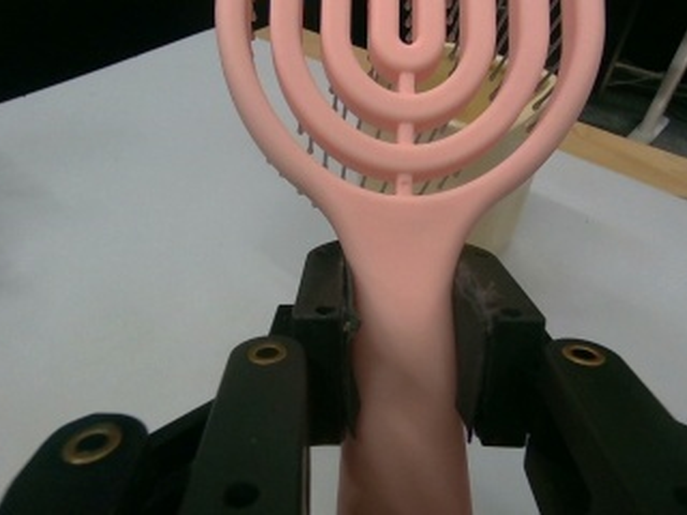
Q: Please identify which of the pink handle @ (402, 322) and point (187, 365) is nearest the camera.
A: The pink handle @ (402, 322).
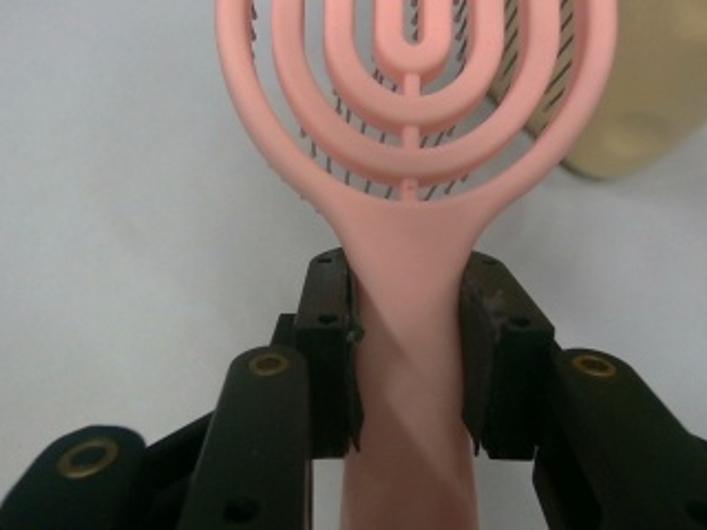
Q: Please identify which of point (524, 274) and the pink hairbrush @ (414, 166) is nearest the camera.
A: The pink hairbrush @ (414, 166).
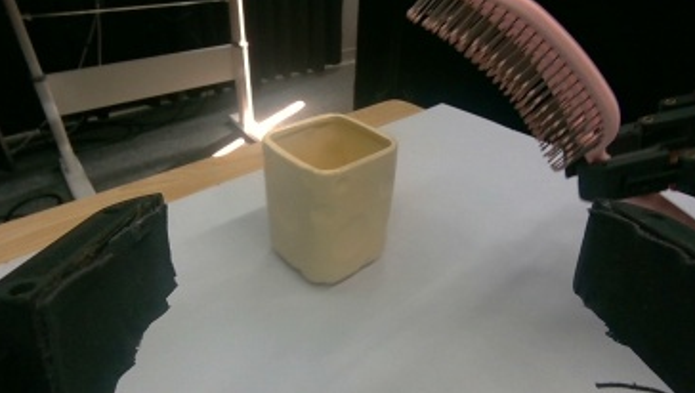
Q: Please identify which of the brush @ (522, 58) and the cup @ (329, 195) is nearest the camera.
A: The brush.
